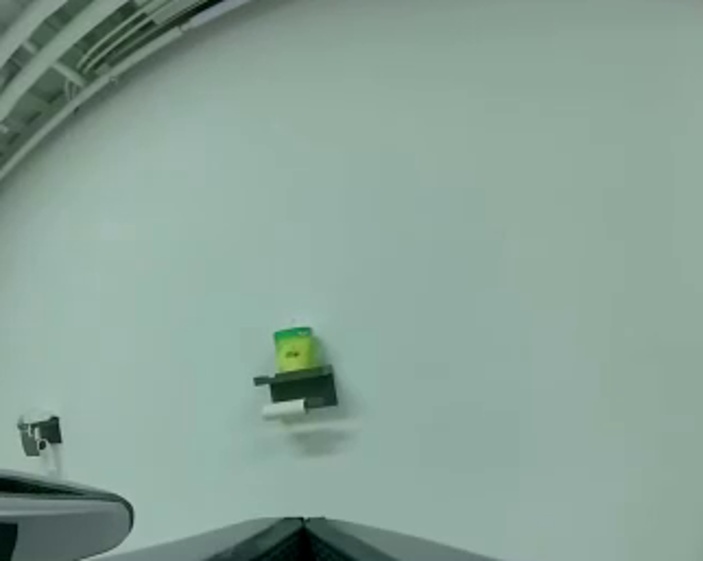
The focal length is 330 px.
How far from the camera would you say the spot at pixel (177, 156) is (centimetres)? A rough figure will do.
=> 98 centimetres
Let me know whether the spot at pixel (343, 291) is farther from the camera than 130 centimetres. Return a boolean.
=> False
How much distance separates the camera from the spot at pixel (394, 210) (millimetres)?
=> 813 millimetres
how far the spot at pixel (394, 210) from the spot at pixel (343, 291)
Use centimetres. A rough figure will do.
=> 23 centimetres
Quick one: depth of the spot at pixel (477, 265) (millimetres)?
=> 752 millimetres
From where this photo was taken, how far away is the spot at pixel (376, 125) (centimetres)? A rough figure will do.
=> 87 centimetres
